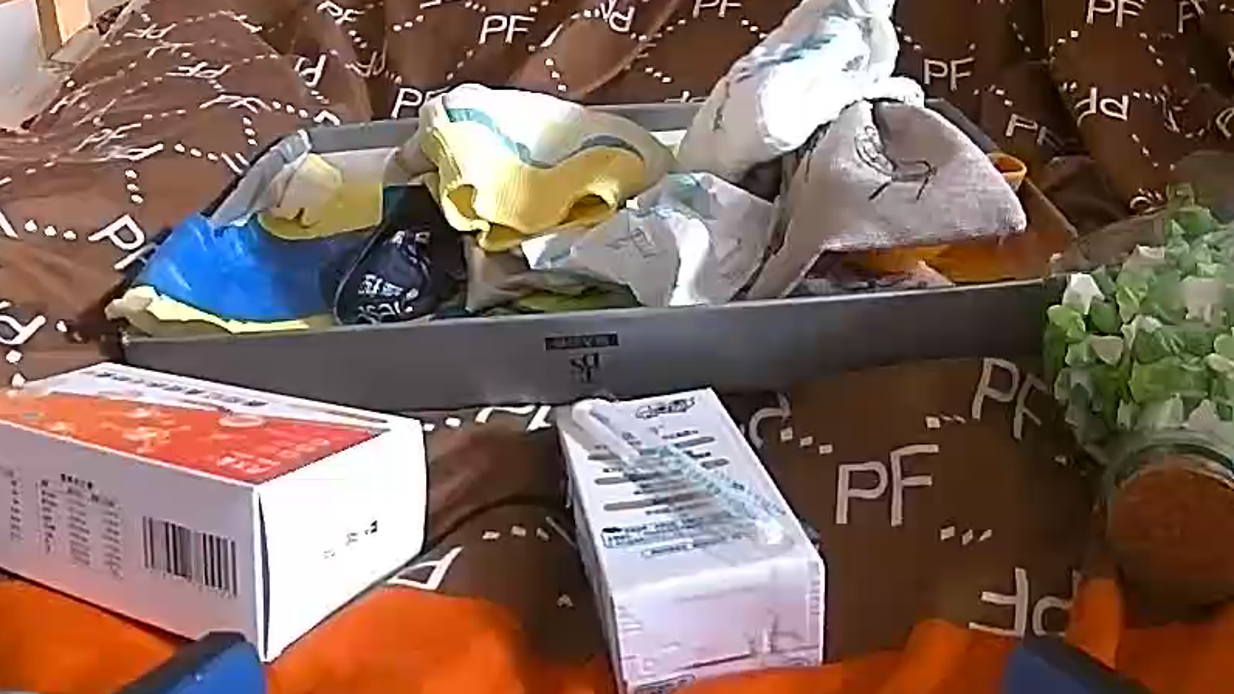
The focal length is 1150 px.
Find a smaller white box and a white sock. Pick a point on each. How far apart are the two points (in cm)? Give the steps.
Smaller white box: at (690, 530), depth ≈ 28.9 cm
White sock: at (799, 73), depth ≈ 42.8 cm
Gap in the image plane ≈ 16.1 cm
Depth gap = 42.8 - 28.9 = 13.9 cm
Distance = sqrt(gap in the image plane^2 + depth gap^2) = sqrt(16.1^2 + 13.9^2) = 21.3 cm
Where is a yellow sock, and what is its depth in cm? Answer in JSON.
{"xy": [534, 174], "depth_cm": 48.3}
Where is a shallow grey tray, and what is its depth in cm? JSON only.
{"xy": [619, 349], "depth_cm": 38.3}
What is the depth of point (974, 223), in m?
0.365
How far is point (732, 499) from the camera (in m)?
0.301
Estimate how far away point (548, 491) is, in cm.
34.9
